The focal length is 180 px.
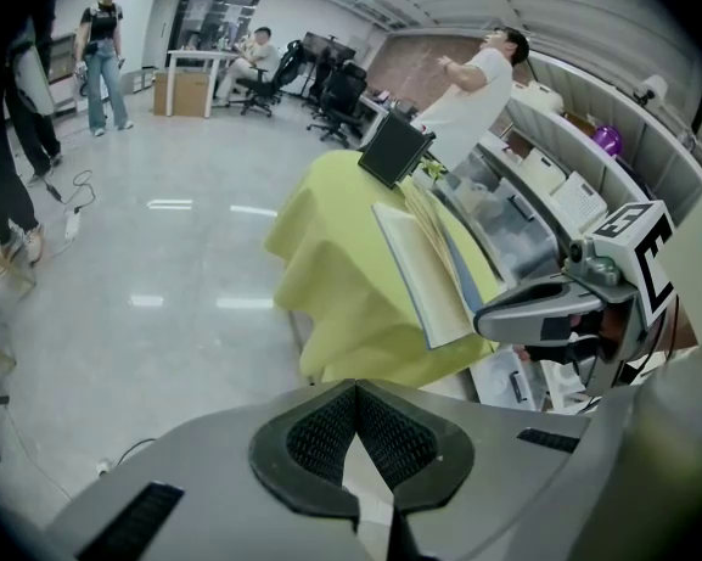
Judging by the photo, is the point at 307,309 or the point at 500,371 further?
the point at 500,371

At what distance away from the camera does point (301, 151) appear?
1778 millimetres

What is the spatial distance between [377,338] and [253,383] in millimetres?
618

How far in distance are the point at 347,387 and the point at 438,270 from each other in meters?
0.206

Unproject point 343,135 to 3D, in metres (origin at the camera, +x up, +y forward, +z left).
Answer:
(2.281, 2.495, 0.117)

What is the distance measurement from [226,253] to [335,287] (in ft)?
2.755

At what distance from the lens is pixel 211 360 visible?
53.9 centimetres

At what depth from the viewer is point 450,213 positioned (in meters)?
0.515

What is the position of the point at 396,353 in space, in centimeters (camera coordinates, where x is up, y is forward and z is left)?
(-8.4, 19.8, -5.2)

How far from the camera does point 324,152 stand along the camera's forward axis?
202.8 cm

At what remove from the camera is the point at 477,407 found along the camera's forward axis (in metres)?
0.054

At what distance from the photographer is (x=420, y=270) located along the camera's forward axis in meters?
0.222

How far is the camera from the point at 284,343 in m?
0.702

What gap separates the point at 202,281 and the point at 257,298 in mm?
256

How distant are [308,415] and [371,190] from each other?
1.057 ft

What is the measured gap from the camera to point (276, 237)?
279 mm

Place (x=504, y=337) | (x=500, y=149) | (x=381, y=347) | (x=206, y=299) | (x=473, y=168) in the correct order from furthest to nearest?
1. (x=473, y=168)
2. (x=500, y=149)
3. (x=206, y=299)
4. (x=381, y=347)
5. (x=504, y=337)

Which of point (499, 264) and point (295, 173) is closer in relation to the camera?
point (499, 264)

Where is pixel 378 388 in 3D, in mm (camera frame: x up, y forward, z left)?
(-61, 93, -16)

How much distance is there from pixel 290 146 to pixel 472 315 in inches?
91.95

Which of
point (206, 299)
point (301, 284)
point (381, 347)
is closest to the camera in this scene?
point (381, 347)

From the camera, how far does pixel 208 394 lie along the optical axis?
18.64 inches

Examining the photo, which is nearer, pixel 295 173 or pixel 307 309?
pixel 307 309
